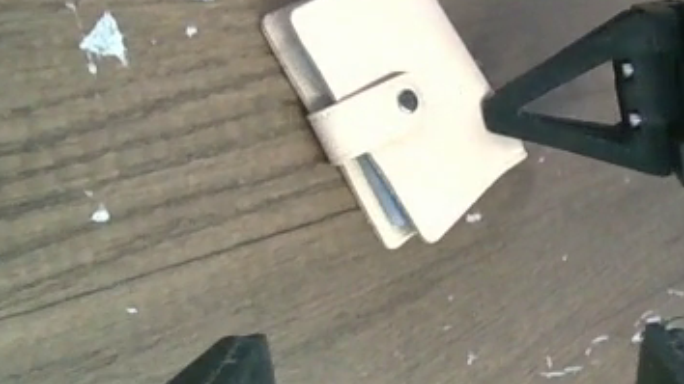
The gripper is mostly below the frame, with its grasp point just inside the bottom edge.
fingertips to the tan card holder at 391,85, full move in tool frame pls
Go 2.5 cm to the left, 4.8 cm down and 20.0 cm forward.
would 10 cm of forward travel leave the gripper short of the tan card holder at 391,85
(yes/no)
yes
